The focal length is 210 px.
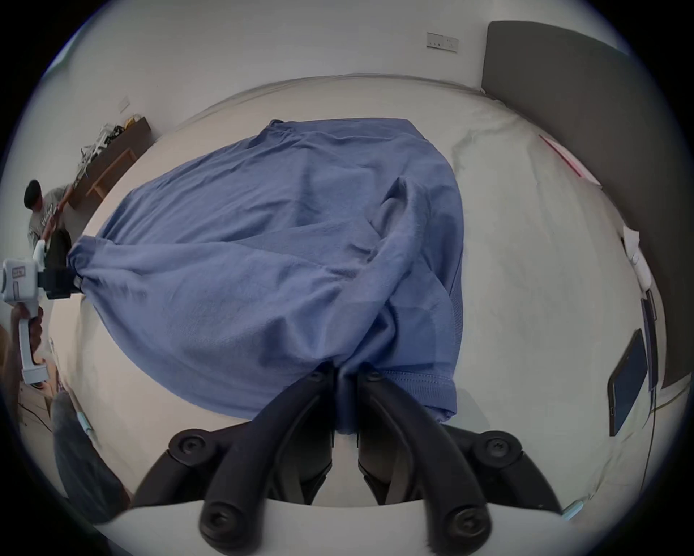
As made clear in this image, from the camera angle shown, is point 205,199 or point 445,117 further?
point 445,117

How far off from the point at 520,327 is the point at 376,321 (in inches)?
4.25

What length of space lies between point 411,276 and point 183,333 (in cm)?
17.8

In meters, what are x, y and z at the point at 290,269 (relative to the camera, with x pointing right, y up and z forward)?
(-0.040, 0.006, 0.141)

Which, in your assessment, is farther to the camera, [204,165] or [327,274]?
[204,165]

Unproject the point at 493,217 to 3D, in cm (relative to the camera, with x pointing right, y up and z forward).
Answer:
(14.0, 5.8, 15.8)

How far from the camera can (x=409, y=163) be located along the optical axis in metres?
0.188

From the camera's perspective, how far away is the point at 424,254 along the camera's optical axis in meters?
0.139

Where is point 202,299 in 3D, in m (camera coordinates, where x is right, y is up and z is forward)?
(-0.114, -0.017, 0.136)

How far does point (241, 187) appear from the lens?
205 mm

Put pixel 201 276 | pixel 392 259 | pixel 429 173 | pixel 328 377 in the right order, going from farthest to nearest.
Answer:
pixel 429 173, pixel 201 276, pixel 392 259, pixel 328 377

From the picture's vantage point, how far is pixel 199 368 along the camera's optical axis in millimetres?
121

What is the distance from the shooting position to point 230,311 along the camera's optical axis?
0.132 metres

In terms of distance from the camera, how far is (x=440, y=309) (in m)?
0.119

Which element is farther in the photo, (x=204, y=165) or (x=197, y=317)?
(x=204, y=165)

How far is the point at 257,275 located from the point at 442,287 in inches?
5.14

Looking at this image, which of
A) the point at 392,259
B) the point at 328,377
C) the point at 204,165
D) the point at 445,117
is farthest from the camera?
the point at 445,117

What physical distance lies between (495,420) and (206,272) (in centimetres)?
24.0

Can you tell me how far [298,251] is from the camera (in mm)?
150

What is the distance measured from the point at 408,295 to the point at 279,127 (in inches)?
12.10

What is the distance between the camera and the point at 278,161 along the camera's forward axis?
8.57 inches

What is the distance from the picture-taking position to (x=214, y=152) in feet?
0.872

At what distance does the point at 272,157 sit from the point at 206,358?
239mm
